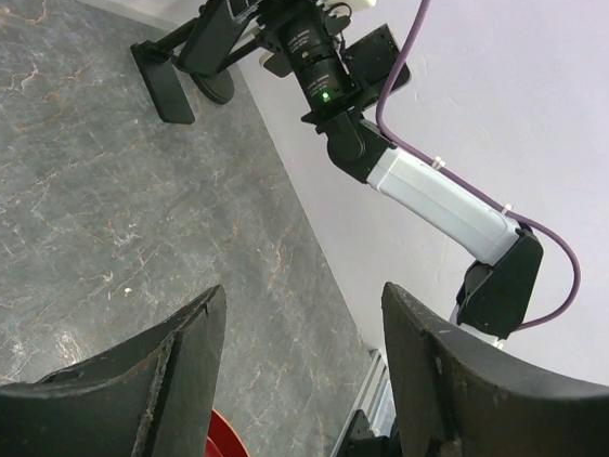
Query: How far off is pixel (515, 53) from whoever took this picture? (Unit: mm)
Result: about 729 mm
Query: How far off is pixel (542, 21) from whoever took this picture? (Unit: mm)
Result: about 706 mm
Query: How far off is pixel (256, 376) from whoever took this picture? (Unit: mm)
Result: about 552 mm
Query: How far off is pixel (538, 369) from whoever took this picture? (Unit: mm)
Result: about 74 mm
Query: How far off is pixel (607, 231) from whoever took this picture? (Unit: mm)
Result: about 732 mm
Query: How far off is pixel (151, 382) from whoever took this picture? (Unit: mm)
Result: about 78 mm
